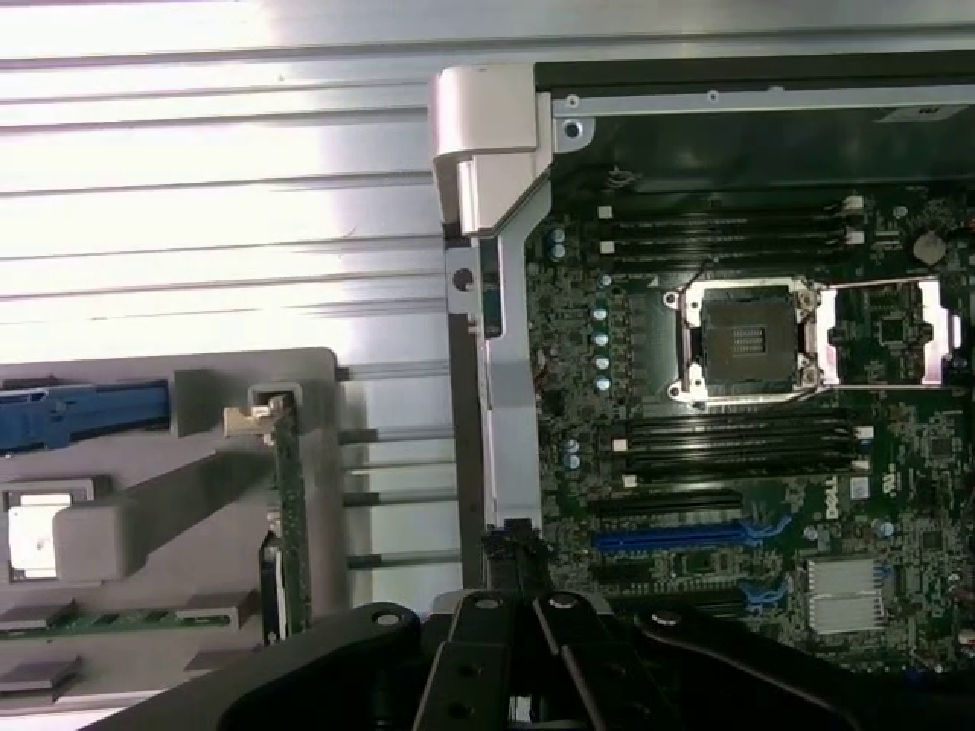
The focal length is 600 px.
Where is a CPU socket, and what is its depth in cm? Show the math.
Pixel: (747, 328)
Edges: (680, 344), (814, 339)
Span in pixels = √((814 - 680)² + (344 - 339)²) = 134 px
Physical span ≈ 8.2 cm
Depth = focal length × physical span / span in pixels = 600 × 8.2 / 134 = 36.7 cm
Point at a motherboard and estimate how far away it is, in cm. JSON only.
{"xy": [753, 369], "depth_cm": 36.1}
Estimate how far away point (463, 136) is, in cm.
20.7
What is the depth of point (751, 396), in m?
0.362
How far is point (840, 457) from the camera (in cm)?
36.2
